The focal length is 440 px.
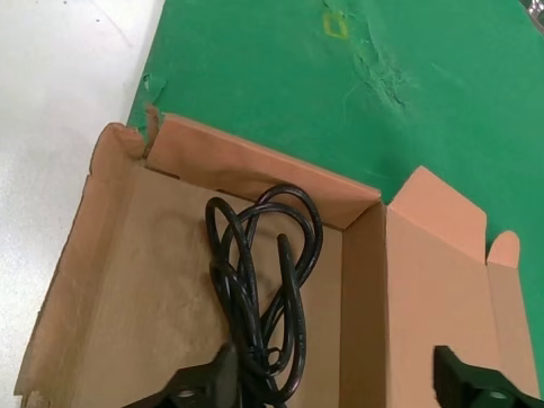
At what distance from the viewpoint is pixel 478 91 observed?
21.83 inches

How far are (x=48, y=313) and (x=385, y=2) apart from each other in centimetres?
50.5

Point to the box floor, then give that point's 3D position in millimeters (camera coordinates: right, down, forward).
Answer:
[121, 290], at (-94, 54, 285)

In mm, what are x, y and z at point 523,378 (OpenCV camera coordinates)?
(239, 166, 404)

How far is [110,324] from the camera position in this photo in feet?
0.904

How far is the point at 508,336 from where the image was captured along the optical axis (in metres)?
0.416

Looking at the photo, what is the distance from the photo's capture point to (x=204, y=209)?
1.081 ft

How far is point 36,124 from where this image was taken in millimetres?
309

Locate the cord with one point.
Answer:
(268, 256)

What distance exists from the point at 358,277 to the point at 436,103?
271 millimetres

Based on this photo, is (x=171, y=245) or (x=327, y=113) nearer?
(x=171, y=245)

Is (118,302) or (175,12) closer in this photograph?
(118,302)

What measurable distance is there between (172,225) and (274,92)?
6.42 inches

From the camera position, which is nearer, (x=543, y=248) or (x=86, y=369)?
(x=86, y=369)

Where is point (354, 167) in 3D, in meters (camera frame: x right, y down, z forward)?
(0.077, -0.034, 0.408)

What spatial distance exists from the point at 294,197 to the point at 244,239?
0.077m

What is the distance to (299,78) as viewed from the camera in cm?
42.3

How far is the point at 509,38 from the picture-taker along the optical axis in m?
0.651

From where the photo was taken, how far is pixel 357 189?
33.6cm
